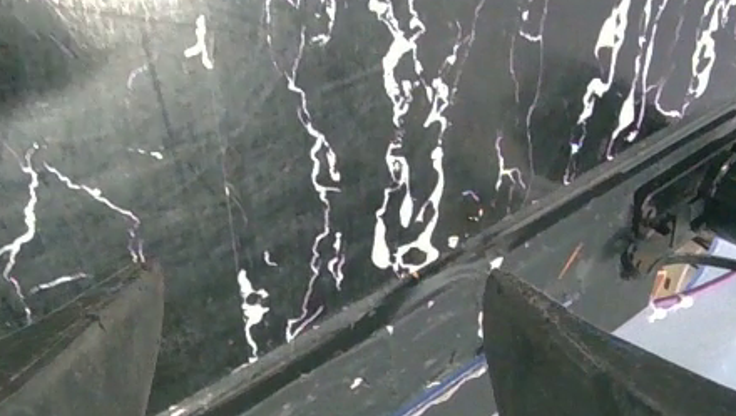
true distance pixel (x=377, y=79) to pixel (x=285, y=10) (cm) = 5.1
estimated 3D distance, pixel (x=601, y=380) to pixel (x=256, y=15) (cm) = 16.6
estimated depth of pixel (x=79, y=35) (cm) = 18.6
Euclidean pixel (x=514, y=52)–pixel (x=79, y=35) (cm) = 18.9
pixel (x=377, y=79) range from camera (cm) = 26.6
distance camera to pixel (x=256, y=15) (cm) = 22.1
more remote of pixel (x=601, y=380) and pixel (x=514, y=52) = pixel (x=514, y=52)
